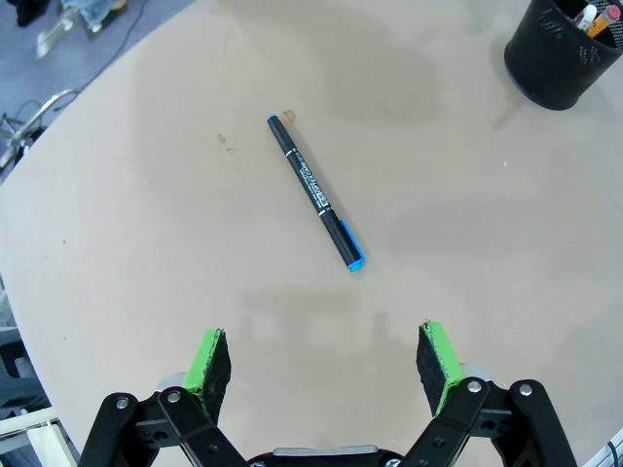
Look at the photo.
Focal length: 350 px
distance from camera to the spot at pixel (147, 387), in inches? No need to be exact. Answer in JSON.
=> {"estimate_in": 10}
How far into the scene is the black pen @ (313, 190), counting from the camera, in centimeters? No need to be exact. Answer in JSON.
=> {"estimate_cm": 25}
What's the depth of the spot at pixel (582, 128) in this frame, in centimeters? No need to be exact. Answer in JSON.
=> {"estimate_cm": 23}
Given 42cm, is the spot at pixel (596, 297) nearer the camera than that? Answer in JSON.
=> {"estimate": true}
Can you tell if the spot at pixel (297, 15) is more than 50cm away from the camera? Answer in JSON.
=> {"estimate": false}
